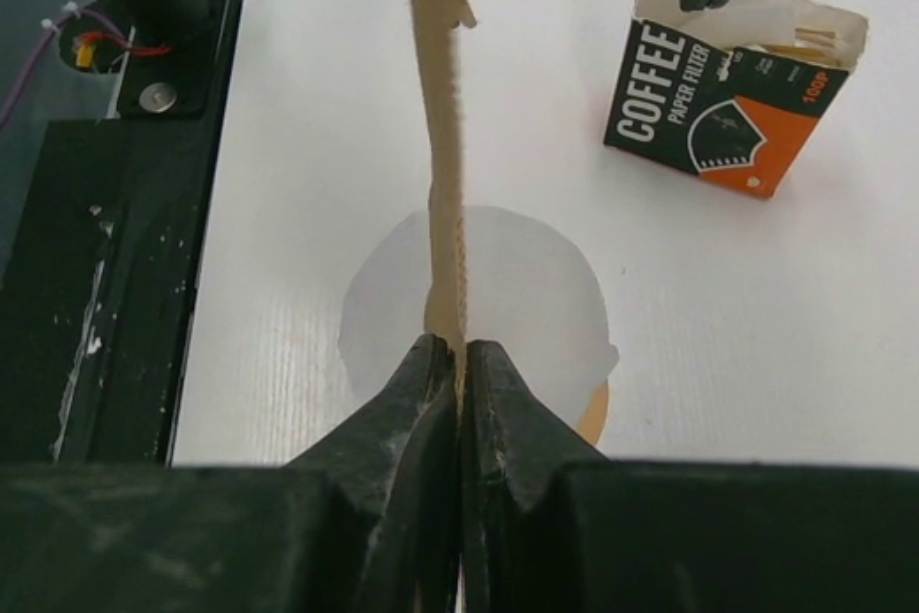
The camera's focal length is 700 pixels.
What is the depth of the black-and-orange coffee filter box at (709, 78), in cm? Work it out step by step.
True size ≈ 13.1 cm
Edge pixels: (623, 55), (826, 110)
Size in pixels = √((826 − 623)² + (110 − 55)²) = 210 px
Distance from the camera = focal length × true size ÷ size in pixels = 700 × 13.1 ÷ 210 = 43.7 cm
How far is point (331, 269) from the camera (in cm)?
49.3
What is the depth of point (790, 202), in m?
0.518
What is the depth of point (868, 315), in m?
0.476
